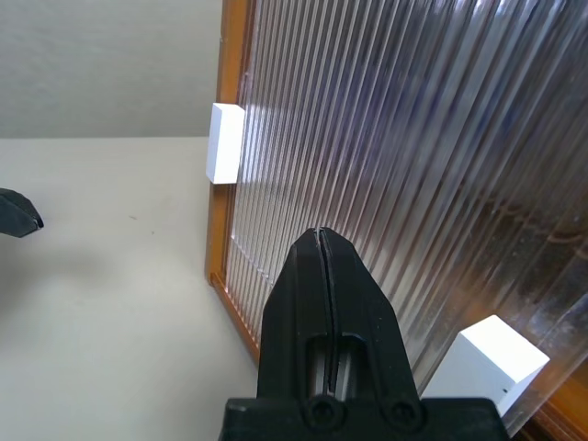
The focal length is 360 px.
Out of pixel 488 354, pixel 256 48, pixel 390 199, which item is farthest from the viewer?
pixel 256 48

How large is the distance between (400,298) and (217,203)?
18.3cm

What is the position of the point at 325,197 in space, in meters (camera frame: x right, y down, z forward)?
(0.020, -0.012, 0.194)

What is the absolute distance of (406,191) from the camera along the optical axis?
0.154 m

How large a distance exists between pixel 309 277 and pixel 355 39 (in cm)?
13.0

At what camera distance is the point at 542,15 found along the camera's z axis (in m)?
0.107

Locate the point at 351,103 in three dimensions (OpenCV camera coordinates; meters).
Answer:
(0.030, -0.055, 0.171)

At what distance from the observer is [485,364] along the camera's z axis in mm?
117

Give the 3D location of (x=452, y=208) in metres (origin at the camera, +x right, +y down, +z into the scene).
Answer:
(0.063, -0.004, 0.139)

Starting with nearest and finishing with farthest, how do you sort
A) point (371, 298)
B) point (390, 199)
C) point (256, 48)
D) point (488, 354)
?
1. point (371, 298)
2. point (488, 354)
3. point (390, 199)
4. point (256, 48)

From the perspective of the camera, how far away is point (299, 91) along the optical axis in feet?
0.663

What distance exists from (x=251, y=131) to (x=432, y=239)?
0.153 metres

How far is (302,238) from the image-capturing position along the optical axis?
95 millimetres

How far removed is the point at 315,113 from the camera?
192 mm

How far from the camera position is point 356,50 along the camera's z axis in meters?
0.165

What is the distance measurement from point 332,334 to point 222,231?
25.9 cm

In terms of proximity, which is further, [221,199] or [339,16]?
[221,199]

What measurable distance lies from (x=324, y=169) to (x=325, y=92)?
0.039 m

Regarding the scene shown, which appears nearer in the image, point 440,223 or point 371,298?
point 371,298

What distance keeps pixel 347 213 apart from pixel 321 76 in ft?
0.235

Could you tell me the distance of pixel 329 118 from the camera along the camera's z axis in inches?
7.27

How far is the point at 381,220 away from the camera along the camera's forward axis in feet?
0.545

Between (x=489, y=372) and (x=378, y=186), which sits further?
(x=378, y=186)
